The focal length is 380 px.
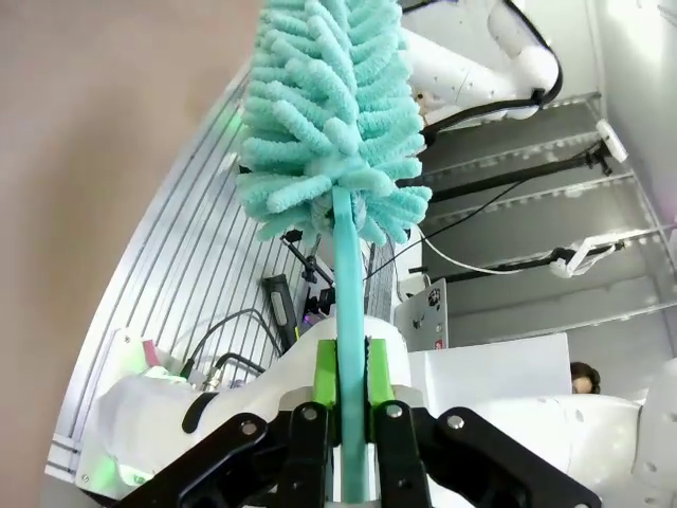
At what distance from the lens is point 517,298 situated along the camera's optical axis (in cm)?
261.5

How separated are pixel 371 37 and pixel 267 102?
5.9 centimetres

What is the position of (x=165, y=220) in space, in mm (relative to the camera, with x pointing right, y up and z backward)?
(-306, 84, -595)

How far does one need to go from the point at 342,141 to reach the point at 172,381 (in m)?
0.432

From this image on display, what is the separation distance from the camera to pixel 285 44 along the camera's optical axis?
139mm

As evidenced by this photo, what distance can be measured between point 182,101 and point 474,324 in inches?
102.06

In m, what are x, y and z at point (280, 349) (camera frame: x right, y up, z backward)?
(-0.138, -0.168, -0.789)

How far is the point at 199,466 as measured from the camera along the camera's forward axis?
0.256ft

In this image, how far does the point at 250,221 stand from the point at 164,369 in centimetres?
38.7

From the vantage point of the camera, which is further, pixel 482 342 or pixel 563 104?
pixel 563 104

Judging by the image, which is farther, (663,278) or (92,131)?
(663,278)

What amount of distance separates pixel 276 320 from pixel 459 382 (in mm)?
399

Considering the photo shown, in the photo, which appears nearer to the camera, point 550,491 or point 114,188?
point 550,491

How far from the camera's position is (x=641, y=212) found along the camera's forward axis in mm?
2369

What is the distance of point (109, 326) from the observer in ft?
1.519

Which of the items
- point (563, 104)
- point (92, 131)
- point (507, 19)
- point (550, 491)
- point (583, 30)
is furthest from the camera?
point (563, 104)

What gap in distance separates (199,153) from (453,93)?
0.537 m

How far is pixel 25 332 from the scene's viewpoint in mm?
247

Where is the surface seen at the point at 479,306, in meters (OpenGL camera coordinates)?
(1.003, -0.270, -2.743)

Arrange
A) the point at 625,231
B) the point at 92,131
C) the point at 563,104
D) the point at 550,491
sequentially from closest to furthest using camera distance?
the point at 550,491
the point at 92,131
the point at 625,231
the point at 563,104

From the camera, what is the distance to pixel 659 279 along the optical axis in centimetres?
206.2

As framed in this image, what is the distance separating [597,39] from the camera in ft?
8.797

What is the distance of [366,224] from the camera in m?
0.155
